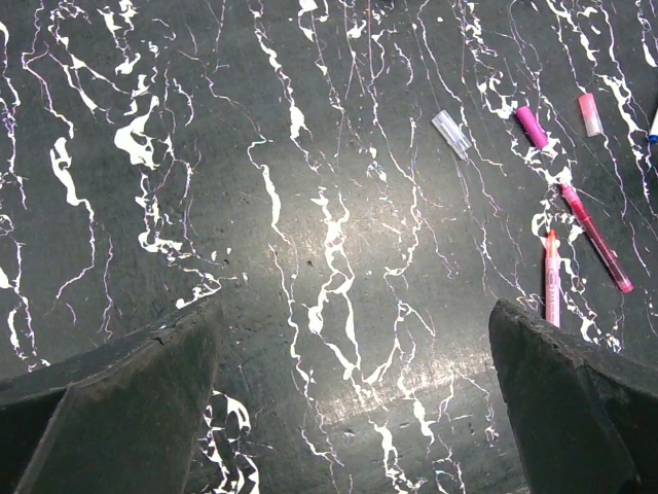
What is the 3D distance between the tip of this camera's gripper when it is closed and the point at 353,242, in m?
0.21

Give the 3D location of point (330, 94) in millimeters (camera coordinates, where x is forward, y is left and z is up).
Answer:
(377, -2, 129)

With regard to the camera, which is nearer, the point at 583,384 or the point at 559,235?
the point at 583,384

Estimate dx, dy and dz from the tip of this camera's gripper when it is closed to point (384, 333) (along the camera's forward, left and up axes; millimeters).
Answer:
(206, -36, -51)

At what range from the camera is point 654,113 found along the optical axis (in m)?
0.42

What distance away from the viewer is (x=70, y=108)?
1.143 ft

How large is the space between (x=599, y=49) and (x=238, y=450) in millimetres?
490

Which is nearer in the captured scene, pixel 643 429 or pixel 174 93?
pixel 643 429

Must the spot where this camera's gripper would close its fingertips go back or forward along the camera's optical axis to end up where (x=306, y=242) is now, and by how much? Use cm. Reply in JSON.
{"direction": "forward", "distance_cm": 20.8}

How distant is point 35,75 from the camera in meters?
0.35

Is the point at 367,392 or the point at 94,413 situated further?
the point at 367,392

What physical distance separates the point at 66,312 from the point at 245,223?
0.14 meters

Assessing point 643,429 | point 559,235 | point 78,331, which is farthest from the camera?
point 559,235

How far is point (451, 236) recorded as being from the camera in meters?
0.37

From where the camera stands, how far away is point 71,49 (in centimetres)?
35.5

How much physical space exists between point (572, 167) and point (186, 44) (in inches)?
13.94

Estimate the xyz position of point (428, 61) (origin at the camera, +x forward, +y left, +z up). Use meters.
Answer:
(0.394, -0.090, 0.167)

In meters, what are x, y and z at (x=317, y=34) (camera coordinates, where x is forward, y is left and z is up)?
(0.383, 0.009, 0.182)

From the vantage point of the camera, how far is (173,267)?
1.121 ft

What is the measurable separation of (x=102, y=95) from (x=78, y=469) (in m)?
0.34

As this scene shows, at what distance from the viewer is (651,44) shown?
43.1cm

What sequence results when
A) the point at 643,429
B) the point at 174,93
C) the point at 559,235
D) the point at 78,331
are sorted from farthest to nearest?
1. the point at 559,235
2. the point at 174,93
3. the point at 78,331
4. the point at 643,429

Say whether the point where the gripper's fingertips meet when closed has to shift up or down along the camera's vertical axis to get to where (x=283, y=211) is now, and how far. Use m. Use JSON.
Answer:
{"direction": "up", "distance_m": 0.047}

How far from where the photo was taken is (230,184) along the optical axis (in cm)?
35.6

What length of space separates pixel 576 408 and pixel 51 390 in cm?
9.6

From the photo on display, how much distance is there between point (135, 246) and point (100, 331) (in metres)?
0.07

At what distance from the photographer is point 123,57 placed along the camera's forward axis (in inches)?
14.13
